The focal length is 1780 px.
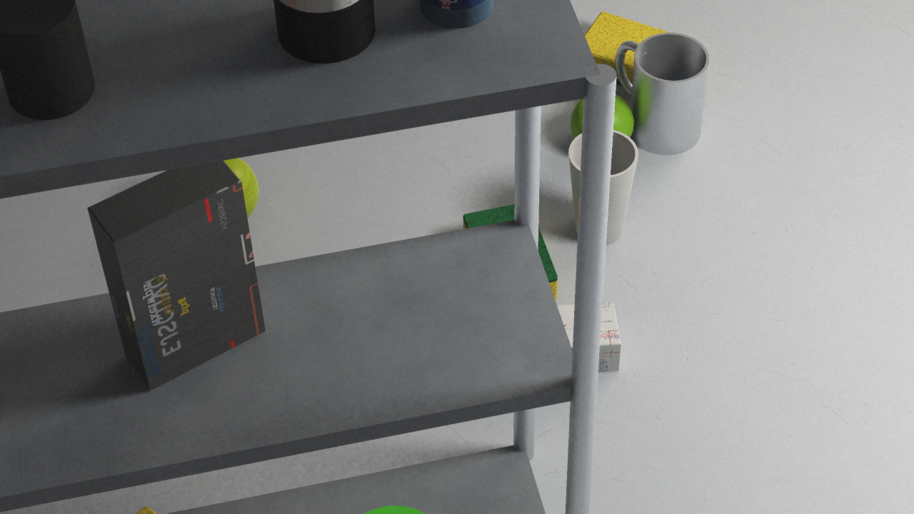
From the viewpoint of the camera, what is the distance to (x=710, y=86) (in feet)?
6.415

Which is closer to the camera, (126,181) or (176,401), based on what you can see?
(176,401)

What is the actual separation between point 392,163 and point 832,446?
557 mm

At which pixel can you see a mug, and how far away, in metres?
(662, 101), 1.829 metres

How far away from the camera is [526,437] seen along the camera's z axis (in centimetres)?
159.8

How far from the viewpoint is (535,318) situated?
4.352ft

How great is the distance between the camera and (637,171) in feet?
6.137

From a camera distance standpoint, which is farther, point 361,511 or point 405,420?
point 361,511

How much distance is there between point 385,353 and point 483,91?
0.314 metres

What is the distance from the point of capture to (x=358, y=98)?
1.049 meters

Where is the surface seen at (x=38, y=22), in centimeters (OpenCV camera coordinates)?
(-23.6, -13.2, 100.0)

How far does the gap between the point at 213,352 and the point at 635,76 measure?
27.51 inches

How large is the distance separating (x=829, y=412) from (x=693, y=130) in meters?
0.366

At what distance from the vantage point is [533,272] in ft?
4.450

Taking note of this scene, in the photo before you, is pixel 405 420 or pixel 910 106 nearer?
pixel 405 420

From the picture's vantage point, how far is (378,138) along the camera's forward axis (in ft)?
6.273

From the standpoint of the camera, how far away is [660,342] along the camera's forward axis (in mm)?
1717

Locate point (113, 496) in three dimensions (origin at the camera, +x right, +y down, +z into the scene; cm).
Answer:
(-31.2, 21.7, 161.1)
